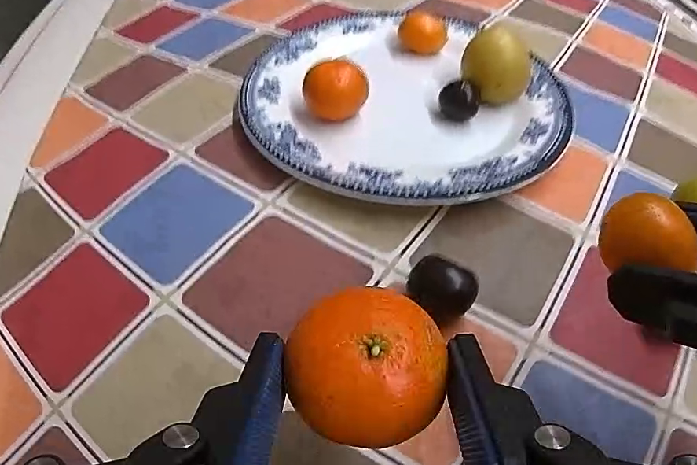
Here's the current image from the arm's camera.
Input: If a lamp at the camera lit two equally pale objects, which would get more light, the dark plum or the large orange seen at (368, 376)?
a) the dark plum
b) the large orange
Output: b)
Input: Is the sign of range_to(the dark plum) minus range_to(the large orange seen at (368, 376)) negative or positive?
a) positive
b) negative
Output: a)
